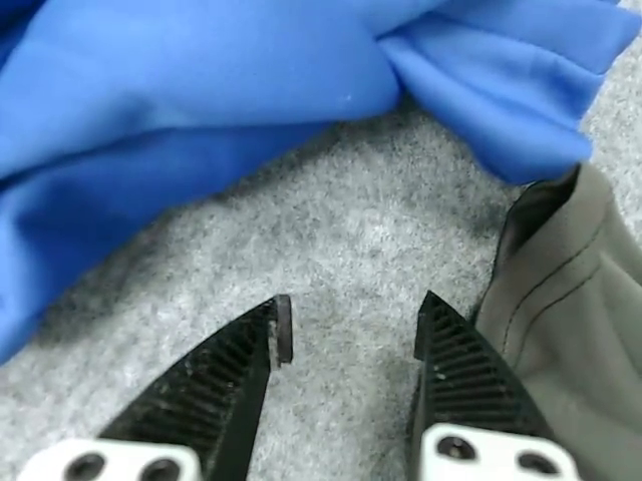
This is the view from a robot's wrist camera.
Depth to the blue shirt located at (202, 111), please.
8.9 cm.

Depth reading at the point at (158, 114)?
8.9 cm.

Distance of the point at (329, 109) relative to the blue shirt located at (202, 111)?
2.7 cm.

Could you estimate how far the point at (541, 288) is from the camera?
15.0 cm.

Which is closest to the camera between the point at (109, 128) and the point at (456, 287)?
The point at (109, 128).

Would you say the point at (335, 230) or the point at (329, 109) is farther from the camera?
The point at (335, 230).

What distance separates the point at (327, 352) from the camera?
14.8 cm.

